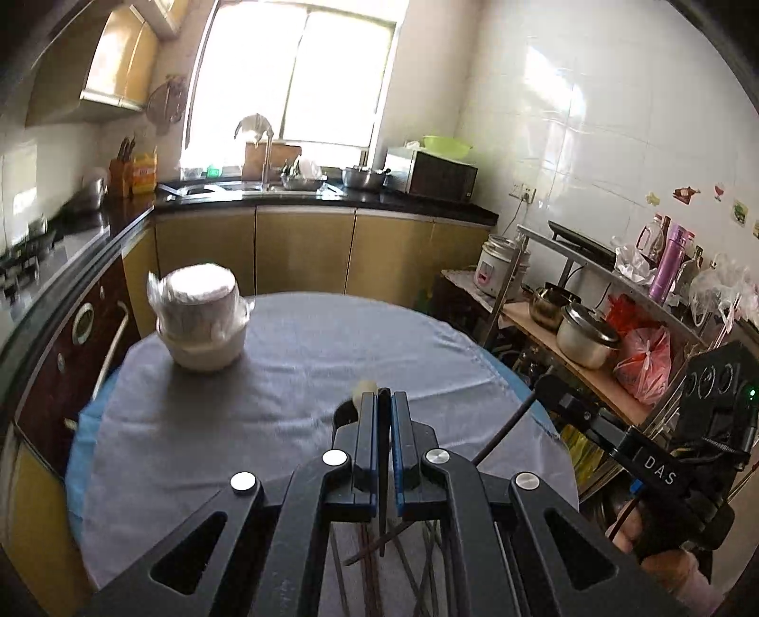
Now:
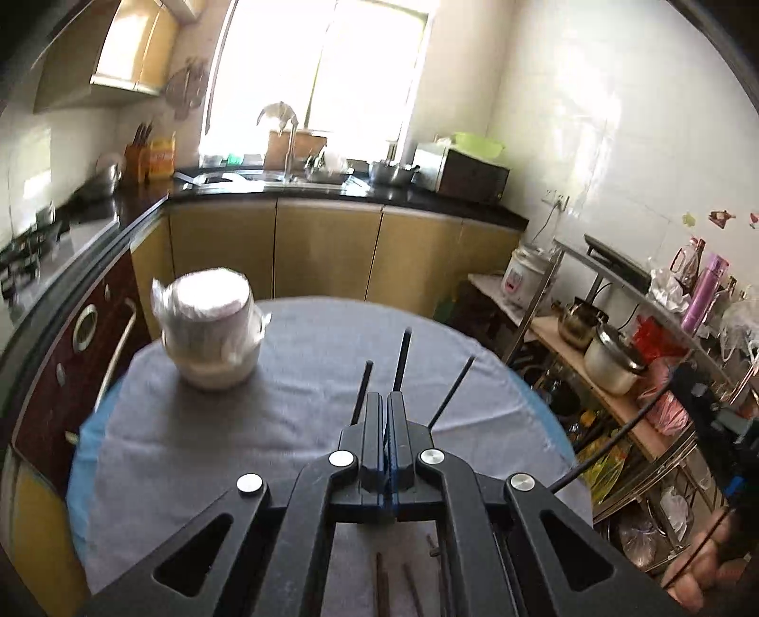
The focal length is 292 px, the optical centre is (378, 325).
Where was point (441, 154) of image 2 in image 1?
[410, 157]
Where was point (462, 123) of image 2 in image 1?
[431, 126]
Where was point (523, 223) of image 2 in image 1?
[493, 218]
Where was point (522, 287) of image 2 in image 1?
[493, 278]
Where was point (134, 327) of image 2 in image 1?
[126, 326]
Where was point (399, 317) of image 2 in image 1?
[374, 306]
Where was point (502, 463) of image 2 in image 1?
[476, 426]
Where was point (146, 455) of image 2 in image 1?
[142, 434]
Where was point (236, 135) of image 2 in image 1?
[214, 148]
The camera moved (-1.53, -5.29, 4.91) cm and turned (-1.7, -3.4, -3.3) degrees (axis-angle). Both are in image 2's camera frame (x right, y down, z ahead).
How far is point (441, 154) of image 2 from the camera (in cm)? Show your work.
Same point in image 1: (410, 157)
Lens distortion: too large to triangulate
Depth: about 124.8 cm
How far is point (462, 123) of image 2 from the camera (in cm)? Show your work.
Same point in image 1: (431, 126)
Lens distortion: too large to triangulate
Depth: about 147.6 cm
